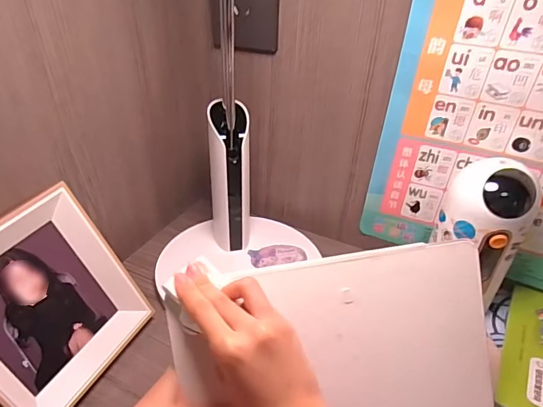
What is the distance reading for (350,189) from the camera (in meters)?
0.572

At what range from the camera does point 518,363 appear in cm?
42.8

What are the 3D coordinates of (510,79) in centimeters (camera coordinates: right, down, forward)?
(22.3, -11.3, 43.5)

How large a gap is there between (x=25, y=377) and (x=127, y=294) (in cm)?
13.6

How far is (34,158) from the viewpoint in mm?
406

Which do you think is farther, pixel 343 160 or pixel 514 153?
pixel 343 160

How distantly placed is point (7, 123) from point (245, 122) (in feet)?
0.781

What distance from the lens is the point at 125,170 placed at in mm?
533

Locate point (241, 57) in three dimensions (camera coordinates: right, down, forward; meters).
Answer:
(-0.040, -0.175, 0.543)

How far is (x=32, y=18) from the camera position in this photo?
1.253ft

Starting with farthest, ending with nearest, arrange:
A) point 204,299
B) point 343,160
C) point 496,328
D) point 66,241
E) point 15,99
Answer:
1. point 343,160
2. point 496,328
3. point 66,241
4. point 15,99
5. point 204,299

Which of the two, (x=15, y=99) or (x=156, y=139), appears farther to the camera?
(x=156, y=139)

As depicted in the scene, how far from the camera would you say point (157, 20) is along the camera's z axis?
526 millimetres

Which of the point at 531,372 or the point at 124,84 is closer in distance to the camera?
the point at 531,372

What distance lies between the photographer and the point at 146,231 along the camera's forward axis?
0.592m

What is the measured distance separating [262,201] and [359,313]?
33.0cm

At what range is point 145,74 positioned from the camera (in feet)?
1.729

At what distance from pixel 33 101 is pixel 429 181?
0.433 meters

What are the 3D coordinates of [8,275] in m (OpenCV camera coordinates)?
(-0.243, 0.066, 0.362)

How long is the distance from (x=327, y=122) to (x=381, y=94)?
2.92 inches

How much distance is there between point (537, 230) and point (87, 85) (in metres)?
0.514

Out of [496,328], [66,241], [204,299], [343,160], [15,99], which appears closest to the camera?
[204,299]

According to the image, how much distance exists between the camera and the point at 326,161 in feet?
1.875
